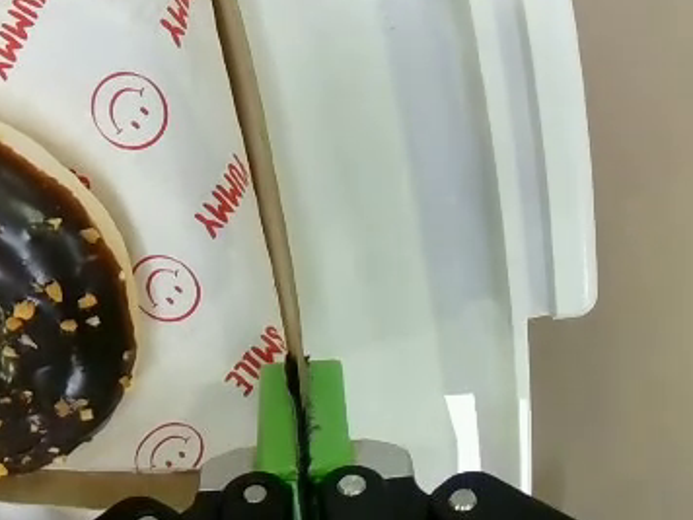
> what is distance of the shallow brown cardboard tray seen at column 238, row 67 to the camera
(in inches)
about 5.3 inches
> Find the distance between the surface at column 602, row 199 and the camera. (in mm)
about 164 millimeters
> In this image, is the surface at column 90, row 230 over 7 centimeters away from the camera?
yes
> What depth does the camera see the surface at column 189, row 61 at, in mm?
about 140 millimeters
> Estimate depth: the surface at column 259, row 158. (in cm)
about 14.3 centimeters
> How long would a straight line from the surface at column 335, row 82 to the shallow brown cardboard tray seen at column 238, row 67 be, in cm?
about 2.2 centimeters
